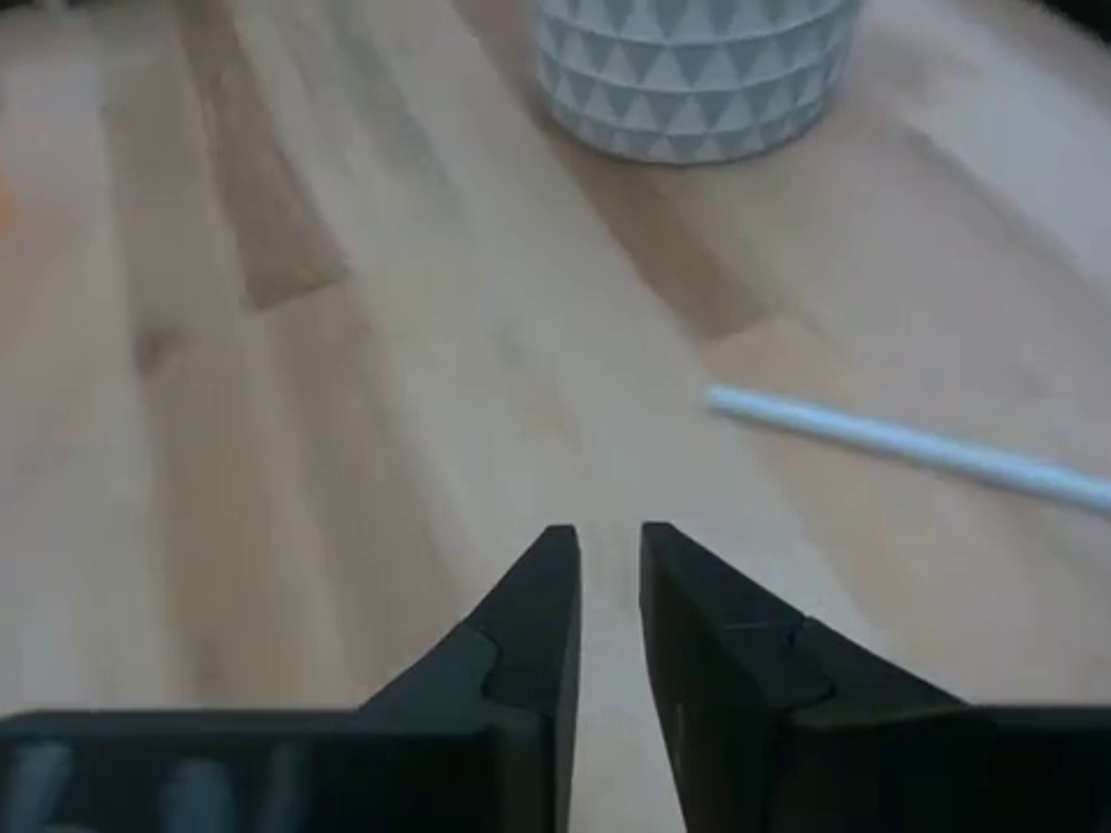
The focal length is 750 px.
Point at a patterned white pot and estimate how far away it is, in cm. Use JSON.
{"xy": [686, 82], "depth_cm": 25.5}
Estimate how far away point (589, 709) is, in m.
0.186
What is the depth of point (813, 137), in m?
0.291
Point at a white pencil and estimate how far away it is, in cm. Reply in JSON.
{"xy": [1031, 475], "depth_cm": 20.6}
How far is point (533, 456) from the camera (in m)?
0.226
